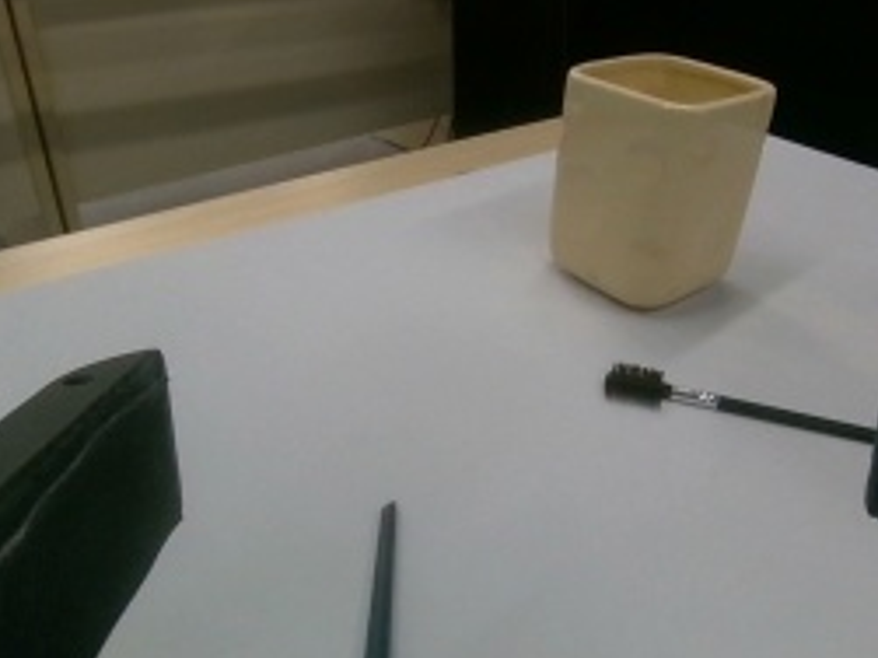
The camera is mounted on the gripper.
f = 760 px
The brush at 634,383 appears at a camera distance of 33.6 centimetres.
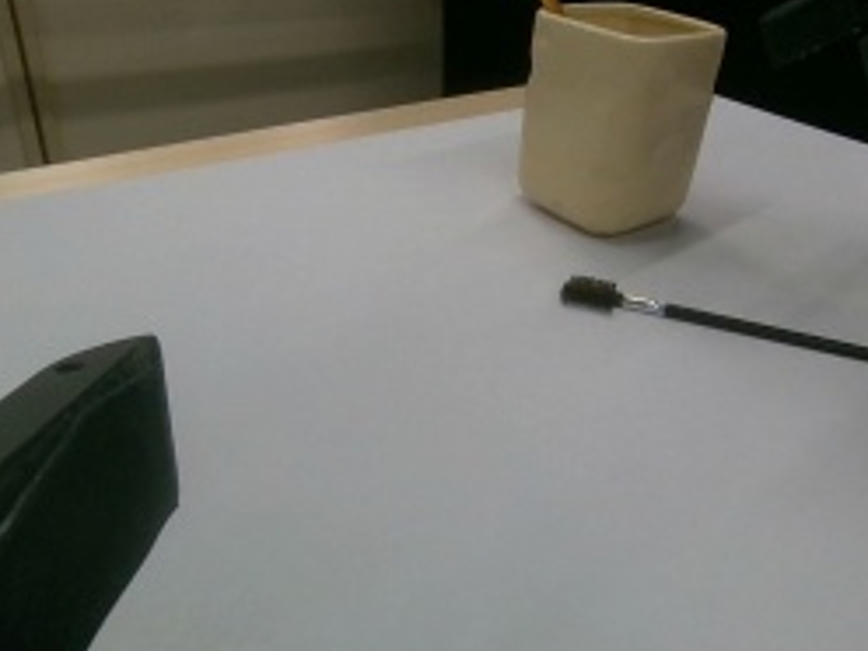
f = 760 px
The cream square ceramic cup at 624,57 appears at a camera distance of 37.0 centimetres.
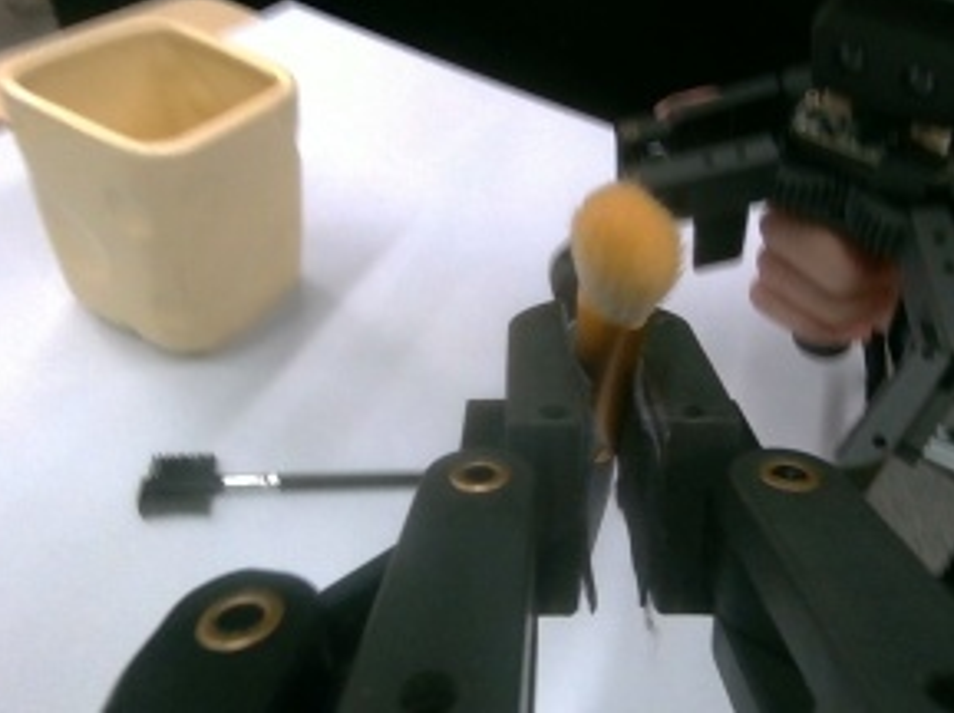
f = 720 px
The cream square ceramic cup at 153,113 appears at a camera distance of 31.7 centimetres.
